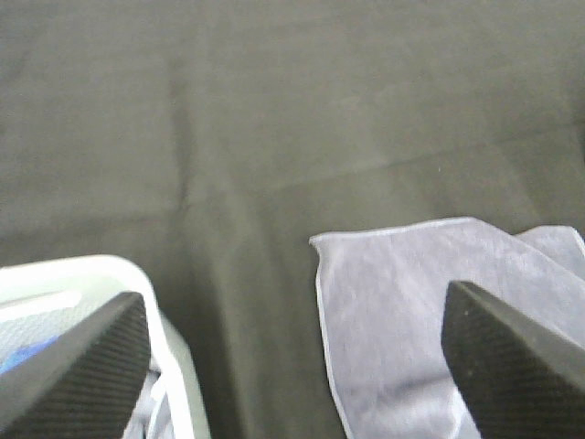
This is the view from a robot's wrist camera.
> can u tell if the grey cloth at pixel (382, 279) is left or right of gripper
Right
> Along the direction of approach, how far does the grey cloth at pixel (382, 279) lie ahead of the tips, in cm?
About 35.2 cm
